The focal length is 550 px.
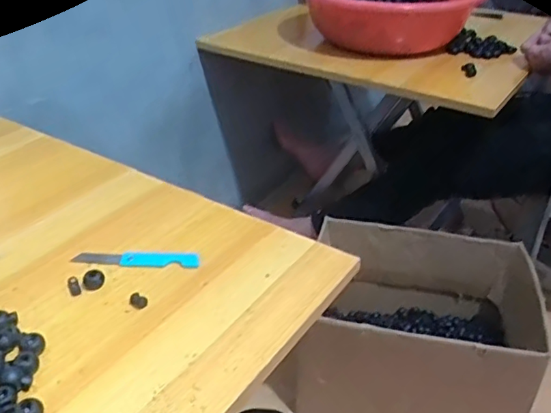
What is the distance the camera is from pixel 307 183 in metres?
1.364

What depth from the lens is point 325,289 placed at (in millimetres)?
468

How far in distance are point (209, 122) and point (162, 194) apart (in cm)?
61.4

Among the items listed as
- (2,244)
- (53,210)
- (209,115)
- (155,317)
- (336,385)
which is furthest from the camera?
(209,115)

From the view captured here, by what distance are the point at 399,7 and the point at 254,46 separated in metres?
0.272

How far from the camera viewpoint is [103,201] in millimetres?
603

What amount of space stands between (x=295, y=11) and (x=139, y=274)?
3.102 ft

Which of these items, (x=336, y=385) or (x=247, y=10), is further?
(x=247, y=10)

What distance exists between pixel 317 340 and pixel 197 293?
0.405 meters

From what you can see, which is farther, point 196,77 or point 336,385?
point 196,77

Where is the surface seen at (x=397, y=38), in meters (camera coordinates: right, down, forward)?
(0.217, -0.299, 0.960)

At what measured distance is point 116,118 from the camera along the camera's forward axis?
39.89 inches

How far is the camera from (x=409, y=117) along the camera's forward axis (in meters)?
1.347

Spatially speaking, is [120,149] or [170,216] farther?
[120,149]

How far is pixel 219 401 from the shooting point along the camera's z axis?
38.5cm

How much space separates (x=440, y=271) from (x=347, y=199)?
1.006ft

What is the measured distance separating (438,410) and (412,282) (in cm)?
27.7

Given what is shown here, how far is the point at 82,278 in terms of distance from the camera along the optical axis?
1.574 ft

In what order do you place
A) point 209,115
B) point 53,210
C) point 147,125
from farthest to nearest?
1. point 209,115
2. point 147,125
3. point 53,210

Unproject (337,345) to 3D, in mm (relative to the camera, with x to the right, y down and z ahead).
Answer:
(94, 209, 825)

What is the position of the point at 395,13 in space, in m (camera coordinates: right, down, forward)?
(0.207, -0.332, 0.927)

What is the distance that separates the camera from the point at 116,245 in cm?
53.4

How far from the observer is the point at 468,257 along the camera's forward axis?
0.964 metres
